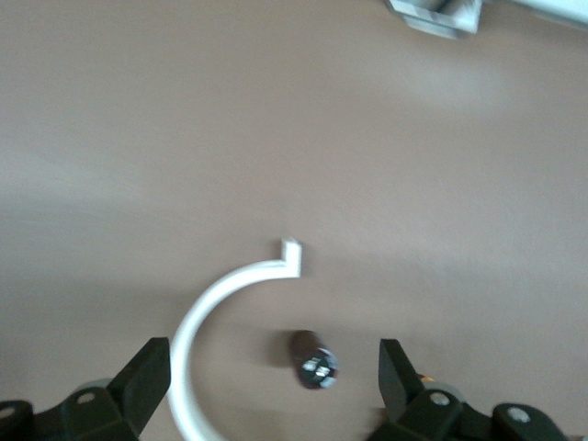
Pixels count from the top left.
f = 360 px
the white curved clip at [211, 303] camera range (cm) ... 25.7
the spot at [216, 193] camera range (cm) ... 27.4
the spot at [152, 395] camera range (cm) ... 13.3
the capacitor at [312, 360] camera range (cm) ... 23.6
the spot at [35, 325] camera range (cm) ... 25.2
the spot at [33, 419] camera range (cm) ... 10.1
